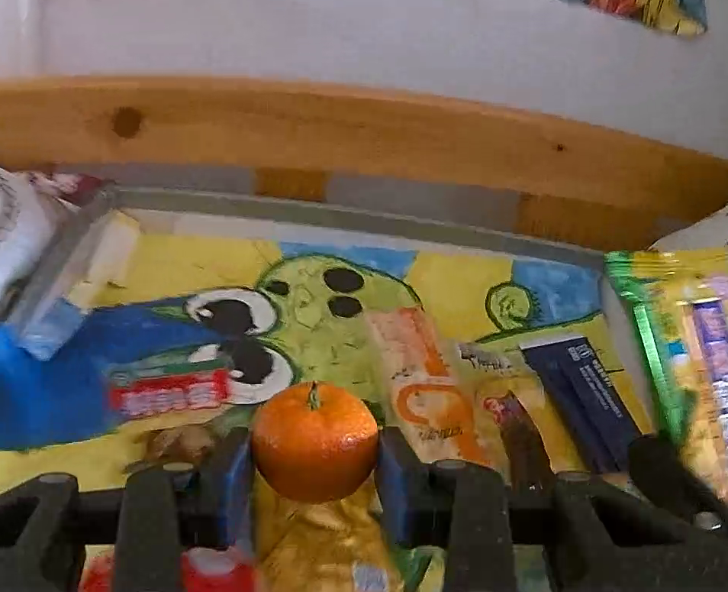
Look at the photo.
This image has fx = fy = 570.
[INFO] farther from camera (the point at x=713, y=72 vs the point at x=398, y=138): The point at x=713, y=72
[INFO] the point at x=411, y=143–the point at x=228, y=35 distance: 154 millimeters
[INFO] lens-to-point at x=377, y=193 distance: 372 millimeters
